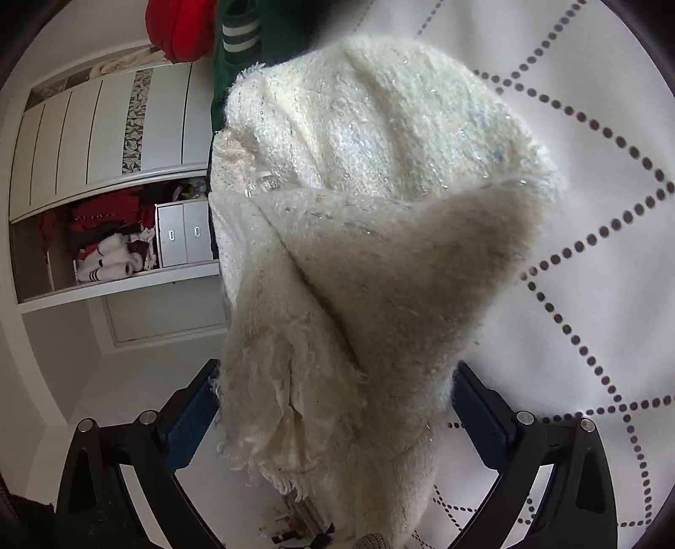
Tell me the distance between the camera and pixel [195, 253]. (in meters) 1.86 metres.
Depth estimate for pixel [166, 277], please. (in meters) 1.81 metres.
